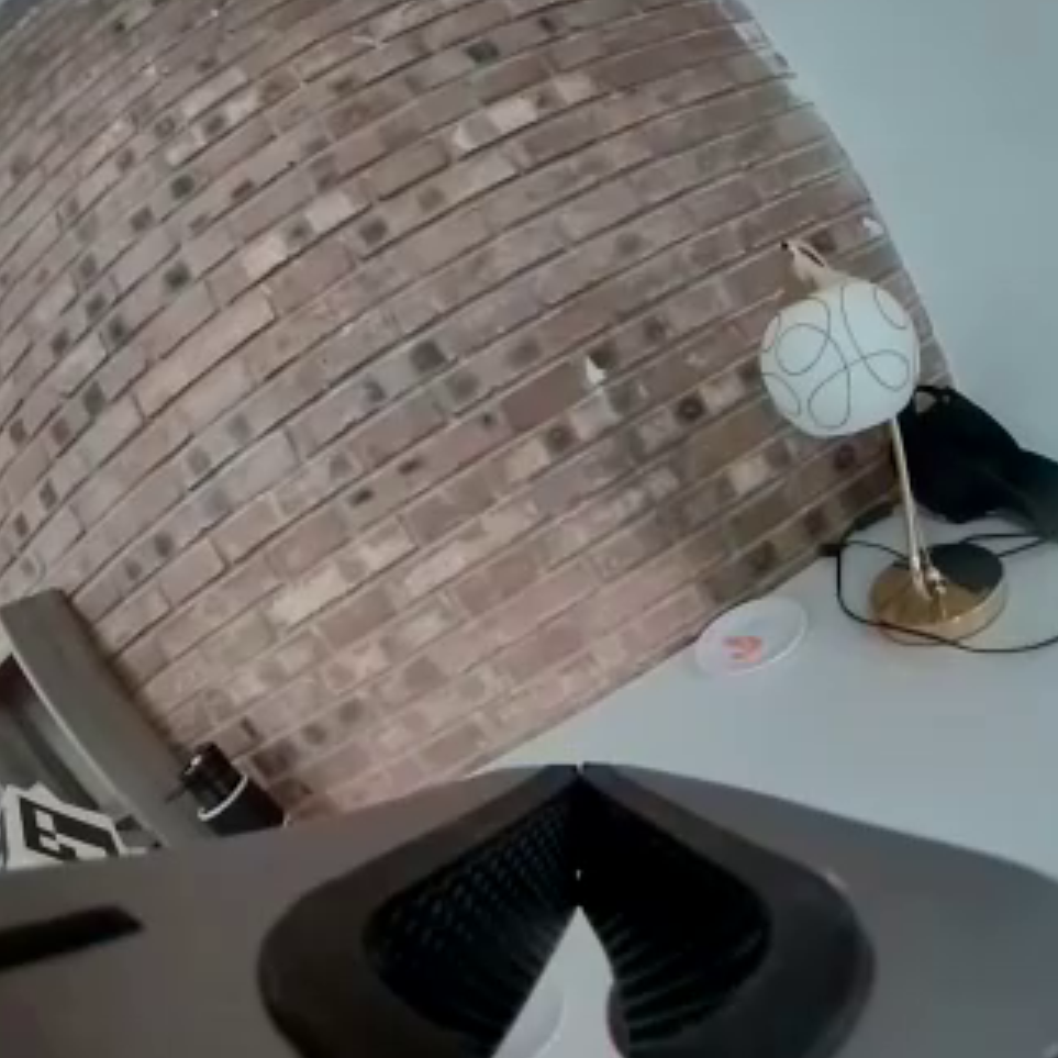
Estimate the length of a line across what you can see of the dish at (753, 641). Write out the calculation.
True size ≈ 15.3 cm
Edge pixels: (694, 658), (805, 616)
Apparent size = √((805 - 694)² + (658 - 616)²) = 119 px
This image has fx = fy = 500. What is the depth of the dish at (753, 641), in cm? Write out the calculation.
Distance from the camera = focal length × true size / apparent size = 500 × 15.3 / 119 = 64.3 cm
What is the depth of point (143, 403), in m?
0.542
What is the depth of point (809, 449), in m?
0.679
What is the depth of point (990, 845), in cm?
24.5
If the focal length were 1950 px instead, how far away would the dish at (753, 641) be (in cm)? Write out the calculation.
Distance from the camera = focal length × true size / apparent size = 1950 × 15.3 / 119 = 250.7 cm
